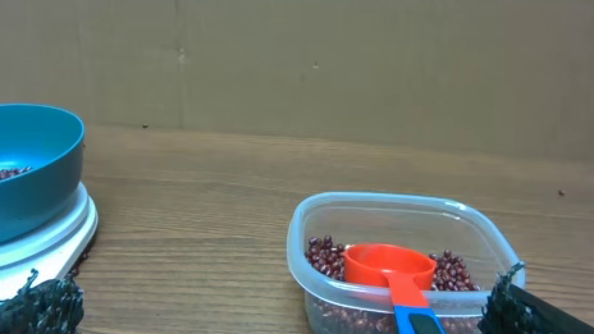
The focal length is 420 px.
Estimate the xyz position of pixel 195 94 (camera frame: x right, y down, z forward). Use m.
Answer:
(-0.150, -0.108, 0.605)

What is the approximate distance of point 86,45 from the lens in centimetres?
57.7

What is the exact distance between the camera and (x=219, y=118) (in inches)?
24.45

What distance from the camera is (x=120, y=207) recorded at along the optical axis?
441 millimetres

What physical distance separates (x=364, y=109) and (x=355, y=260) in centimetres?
32.8

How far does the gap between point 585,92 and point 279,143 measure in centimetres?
43.3

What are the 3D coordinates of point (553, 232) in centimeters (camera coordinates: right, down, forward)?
(27.6, 7.0, 45.5)

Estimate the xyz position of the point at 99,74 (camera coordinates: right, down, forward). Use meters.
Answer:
(-0.291, -0.136, 0.597)

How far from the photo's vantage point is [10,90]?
614 millimetres

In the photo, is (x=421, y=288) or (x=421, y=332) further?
(x=421, y=288)

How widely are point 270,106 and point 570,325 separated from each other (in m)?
0.555

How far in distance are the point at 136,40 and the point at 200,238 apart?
32.5 cm

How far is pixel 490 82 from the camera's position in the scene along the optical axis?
1.900ft

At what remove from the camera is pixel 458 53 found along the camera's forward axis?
562 millimetres

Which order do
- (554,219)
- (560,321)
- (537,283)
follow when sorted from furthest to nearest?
(554,219), (537,283), (560,321)

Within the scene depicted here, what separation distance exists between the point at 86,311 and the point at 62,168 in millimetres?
113

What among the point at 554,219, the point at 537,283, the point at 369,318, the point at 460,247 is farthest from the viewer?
the point at 554,219

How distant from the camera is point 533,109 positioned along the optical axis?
1.950 ft

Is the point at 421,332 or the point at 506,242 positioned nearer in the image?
the point at 421,332

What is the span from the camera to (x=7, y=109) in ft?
1.303

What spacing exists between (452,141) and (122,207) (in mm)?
463

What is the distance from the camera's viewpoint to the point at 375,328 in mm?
280
